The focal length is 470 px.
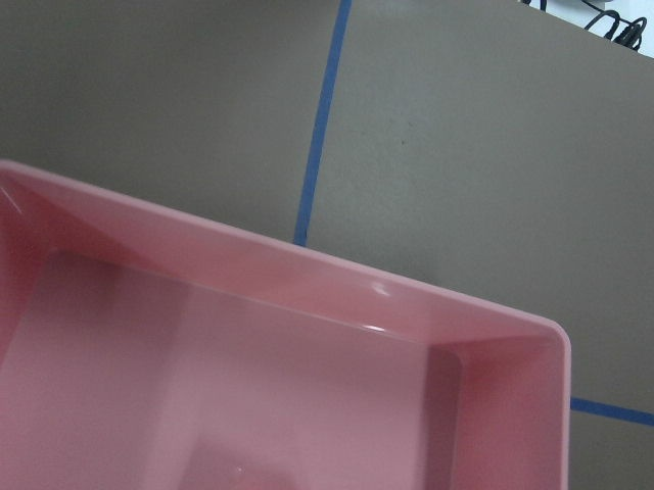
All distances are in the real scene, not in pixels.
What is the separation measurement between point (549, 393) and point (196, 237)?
0.719 feet

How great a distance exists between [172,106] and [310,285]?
0.609 feet

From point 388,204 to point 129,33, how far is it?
245mm

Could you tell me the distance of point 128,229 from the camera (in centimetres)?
25.9

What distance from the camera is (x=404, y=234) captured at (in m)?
0.387

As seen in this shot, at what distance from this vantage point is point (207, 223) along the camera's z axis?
239mm

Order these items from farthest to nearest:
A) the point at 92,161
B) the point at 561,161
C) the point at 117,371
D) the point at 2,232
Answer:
the point at 561,161, the point at 92,161, the point at 117,371, the point at 2,232

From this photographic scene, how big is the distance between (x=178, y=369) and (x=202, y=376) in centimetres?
1.6

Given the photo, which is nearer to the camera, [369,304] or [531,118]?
[369,304]

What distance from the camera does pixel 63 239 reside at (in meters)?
0.293

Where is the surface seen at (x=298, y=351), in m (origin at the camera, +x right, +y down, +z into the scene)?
(-0.020, 0.074, 0.333)

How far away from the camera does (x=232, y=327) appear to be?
1.069 feet

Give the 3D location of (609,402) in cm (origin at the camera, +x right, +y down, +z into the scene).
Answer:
(23.7, 13.1, 39.6)

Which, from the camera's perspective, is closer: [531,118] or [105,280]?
[105,280]

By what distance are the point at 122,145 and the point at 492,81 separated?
342mm

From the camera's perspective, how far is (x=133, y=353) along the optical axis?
0.304 meters

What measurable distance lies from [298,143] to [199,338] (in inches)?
6.76

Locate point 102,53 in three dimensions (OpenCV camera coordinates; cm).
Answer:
(-17.0, -14.7, 35.9)

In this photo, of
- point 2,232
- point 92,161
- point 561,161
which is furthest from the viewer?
point 561,161

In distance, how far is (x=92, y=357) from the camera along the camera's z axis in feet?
0.975

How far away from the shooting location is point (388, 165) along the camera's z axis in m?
0.401

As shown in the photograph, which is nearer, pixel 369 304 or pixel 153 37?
pixel 369 304

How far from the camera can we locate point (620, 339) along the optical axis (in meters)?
0.417
